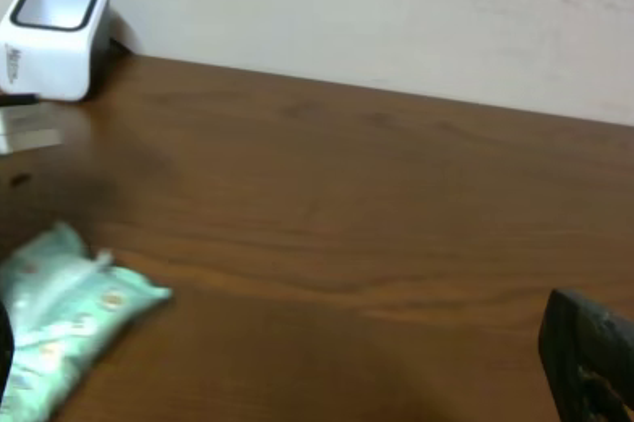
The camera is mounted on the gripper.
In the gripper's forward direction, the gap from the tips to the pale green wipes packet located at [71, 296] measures 14 centimetres.
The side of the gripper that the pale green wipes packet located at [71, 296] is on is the left.
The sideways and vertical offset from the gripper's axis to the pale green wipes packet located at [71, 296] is 10 centimetres to the left and 11 centimetres down.
